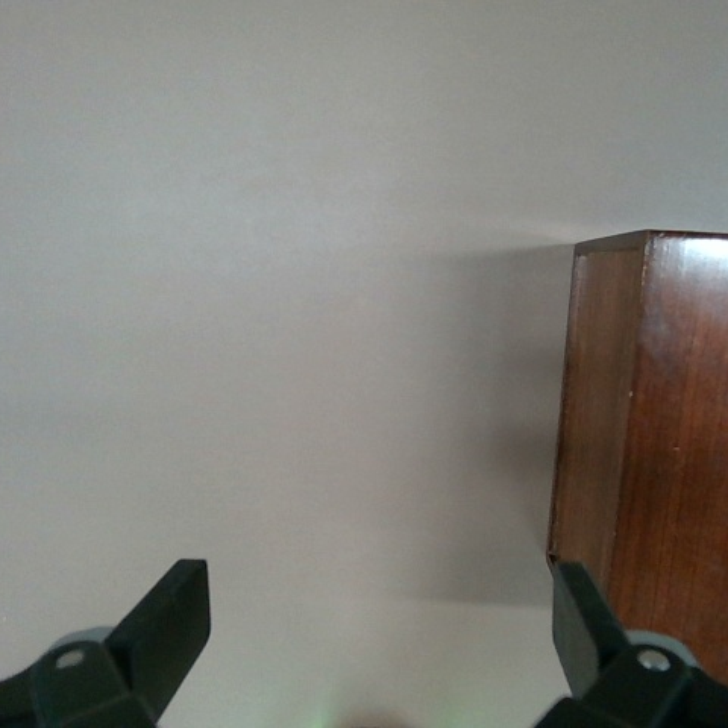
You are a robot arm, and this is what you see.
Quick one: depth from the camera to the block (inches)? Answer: It's about 16.6 inches away.
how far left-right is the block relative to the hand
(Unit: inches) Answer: Looks like 9.2 inches right.
